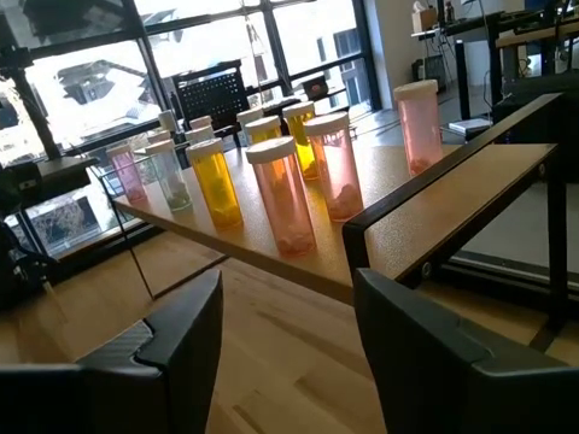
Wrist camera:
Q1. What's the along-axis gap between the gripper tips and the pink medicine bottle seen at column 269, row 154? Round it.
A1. 10 cm

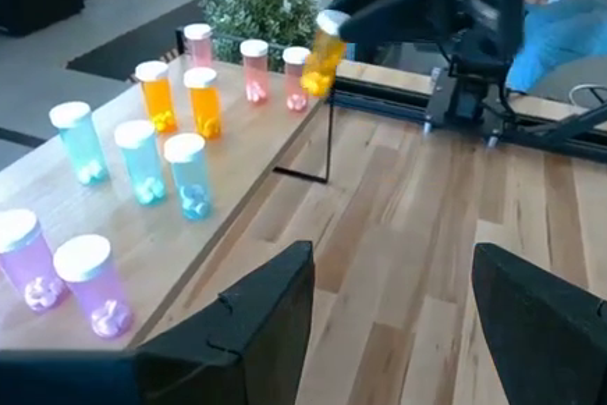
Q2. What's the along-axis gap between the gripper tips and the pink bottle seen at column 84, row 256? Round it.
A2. 11 cm

